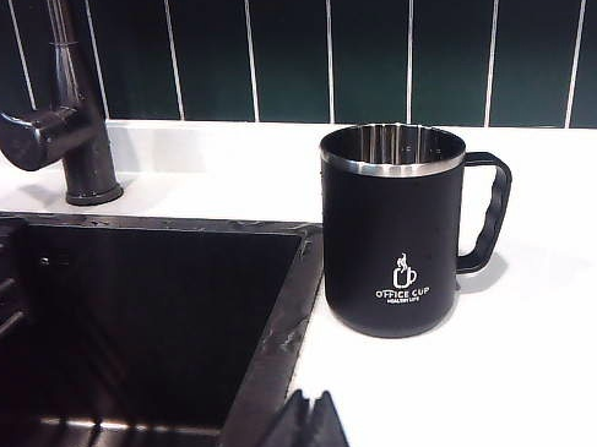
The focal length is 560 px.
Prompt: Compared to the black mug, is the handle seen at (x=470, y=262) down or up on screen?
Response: Down.

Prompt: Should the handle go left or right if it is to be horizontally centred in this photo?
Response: Left.

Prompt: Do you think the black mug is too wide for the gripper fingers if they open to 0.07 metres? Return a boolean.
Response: True

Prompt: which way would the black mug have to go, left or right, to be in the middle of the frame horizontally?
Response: Left.

